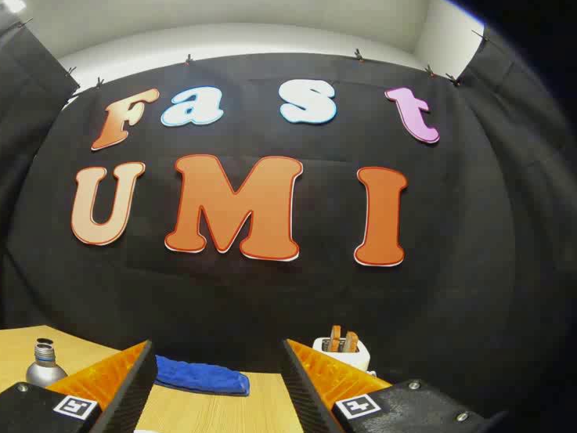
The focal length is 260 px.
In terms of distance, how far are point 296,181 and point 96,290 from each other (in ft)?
2.30

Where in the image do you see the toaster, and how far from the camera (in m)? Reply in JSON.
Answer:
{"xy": [340, 348], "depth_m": 0.488}

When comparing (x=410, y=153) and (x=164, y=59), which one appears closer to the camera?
(x=410, y=153)

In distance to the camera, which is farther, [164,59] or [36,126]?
[164,59]

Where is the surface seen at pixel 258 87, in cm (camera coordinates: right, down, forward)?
(-7.4, -55.2, 82.7)

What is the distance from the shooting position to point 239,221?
2.110 ft

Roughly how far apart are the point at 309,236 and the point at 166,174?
46.9 centimetres

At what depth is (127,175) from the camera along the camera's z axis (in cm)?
67.8

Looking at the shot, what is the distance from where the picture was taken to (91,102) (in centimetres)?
83.8

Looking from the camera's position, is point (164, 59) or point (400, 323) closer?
point (400, 323)

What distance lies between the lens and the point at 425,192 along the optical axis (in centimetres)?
66.7

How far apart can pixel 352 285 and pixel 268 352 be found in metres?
0.30

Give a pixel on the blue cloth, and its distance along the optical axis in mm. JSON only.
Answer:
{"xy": [200, 376], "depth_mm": 476}

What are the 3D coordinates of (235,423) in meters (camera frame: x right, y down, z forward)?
(-0.060, 0.439, 0.311)

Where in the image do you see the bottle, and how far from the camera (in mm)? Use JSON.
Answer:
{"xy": [45, 364], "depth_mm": 127}

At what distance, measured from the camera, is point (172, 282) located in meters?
0.60

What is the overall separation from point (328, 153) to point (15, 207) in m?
1.26

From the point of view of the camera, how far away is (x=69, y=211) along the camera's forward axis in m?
0.62

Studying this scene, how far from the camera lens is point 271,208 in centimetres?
65.2

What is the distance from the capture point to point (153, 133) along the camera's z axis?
0.74m
